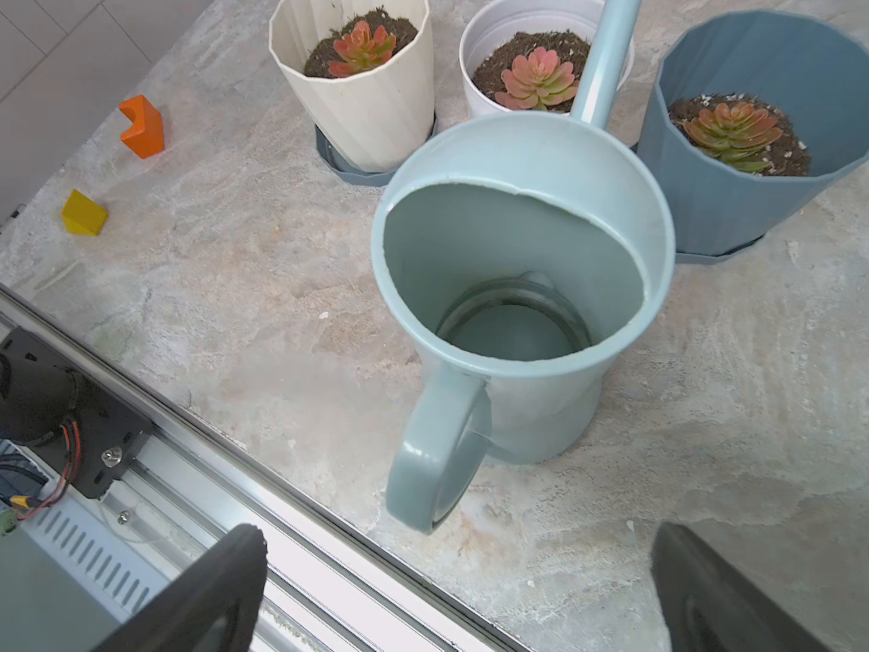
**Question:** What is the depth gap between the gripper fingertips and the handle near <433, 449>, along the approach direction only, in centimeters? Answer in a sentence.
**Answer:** Counting only the direction the gripper points, the handle near <433, 449> is ahead of the jaw tips by 4.2 centimeters.

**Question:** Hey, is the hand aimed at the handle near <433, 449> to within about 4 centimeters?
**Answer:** Yep

